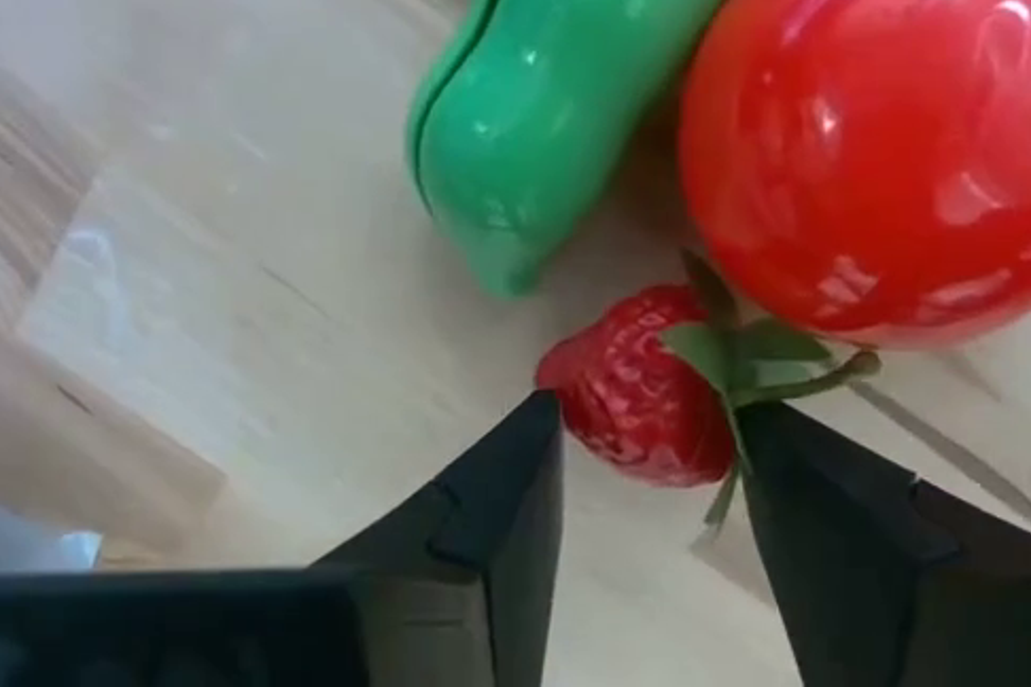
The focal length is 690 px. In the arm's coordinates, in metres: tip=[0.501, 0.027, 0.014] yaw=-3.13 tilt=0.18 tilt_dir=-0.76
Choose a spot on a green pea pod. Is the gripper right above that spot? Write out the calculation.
Green pea pod: at (563, 81)
Going straight down, the gripper lands at: (673, 424)
Offset right in the image ≈ -0.015 m
Offset up in the image ≈ 0.051 m
Image right, in the arm's axes = (cos(yaw), sin(yaw)) = (cos(-3.13), sin(-3.13)) = (-1.000, -0.012)
Image up, in the arm's axes = (-sin(yaw), cos(yaw)) = (0.012, -1.000)
Move = offset right × image right + offset up × image up = -0.015 × (-1.000, -0.012) + 0.051 × (0.012, -1.000) = (0.016, -0.051) m
Goal = tip + move = (0.501, 0.027) + (0.016, -0.051) = (0.517, -0.024) m
Length of the move = √(0.016² + (-0.051)²) = 0.053 m
Lined up (within 0.02 m)? 0.053 ≥ 0.02, so no
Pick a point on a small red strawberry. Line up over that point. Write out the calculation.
Small red strawberry: at (639, 410)
Going straight down, the gripper lands at: (673, 424)
Offset right in the image ≈ -0.005 m
Offset up in the image ≈ 0.003 m
Image right, in the arm's axes = (cos(yaw), sin(yaw)) = (cos(-3.13), sin(-3.13)) = (-1.000, -0.012)
Image up, in the arm's axes = (-sin(yaw), cos(yaw)) = (0.012, -1.000)
Move = offset right × image right + offset up × image up = -0.005 × (-1.000, -0.012) + 0.003 × (0.012, -1.000) = (0.005, -0.003) m
Goal = tip + move = (0.501, 0.027) + (0.005, -0.003) = (0.506, 0.024) m
Length of the move = √(0.005² + (-0.003)²) = 0.006 m
Lined up before moving (within 0.02 m)? 0.006 < 0.02, so yes
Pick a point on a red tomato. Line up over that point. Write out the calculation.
Red tomato: at (904, 126)
Going straight down, the gripper lands at: (673, 424)
Offset right in the image ≈ 0.025 m
Offset up in the image ≈ 0.045 m
Image right, in the arm's axes = (cos(yaw), sin(yaw)) = (cos(-3.13), sin(-3.13)) = (-1.000, -0.012)
Image up, in the arm's axes = (-sin(yaw), cos(yaw)) = (0.012, -1.000)
Move = offset right × image right + offset up × image up = 0.025 × (-1.000, -0.012) + 0.045 × (0.012, -1.000) = (-0.024, -0.045) m
Goal = tip + move = (0.501, 0.027) + (-0.024, -0.045) = (0.477, -0.018) m
Length of the move = √((-0.024)² + (-0.045)²) = 0.051 m
Lined up before moving (within 0.02 m)? 0.051 ≥ 0.02, so no
